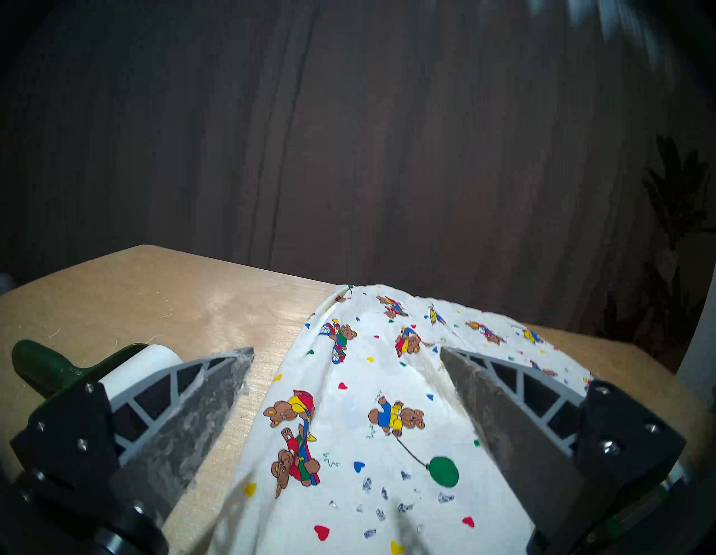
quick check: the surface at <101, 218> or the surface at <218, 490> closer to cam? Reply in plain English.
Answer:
The surface at <101, 218> and the surface at <218, 490> differ in depth, and the closer of them is the surface at <218, 490>.
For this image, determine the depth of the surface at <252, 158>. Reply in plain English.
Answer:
From the viewpoint of this photo, the surface at <252, 158> is 1.047 metres away.
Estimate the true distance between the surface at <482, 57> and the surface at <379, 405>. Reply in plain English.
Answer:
Taking depth into account, the surface at <482, 57> and the surface at <379, 405> are 1.302 metres apart.
